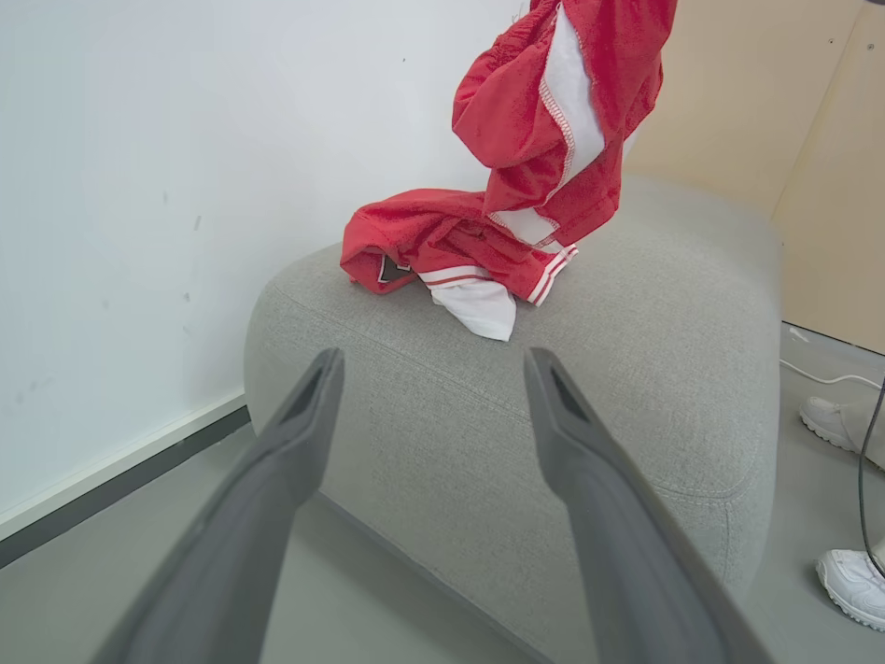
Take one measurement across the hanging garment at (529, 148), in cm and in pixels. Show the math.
Physical span ~ 15.6 cm
Endpoints: (456, 90), (613, 214)
Apparent span = sqrt((613 - 456)**2 + (214 - 90)**2) = 200 px
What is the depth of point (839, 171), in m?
1.184
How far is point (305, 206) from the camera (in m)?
0.669
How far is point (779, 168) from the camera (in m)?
1.244
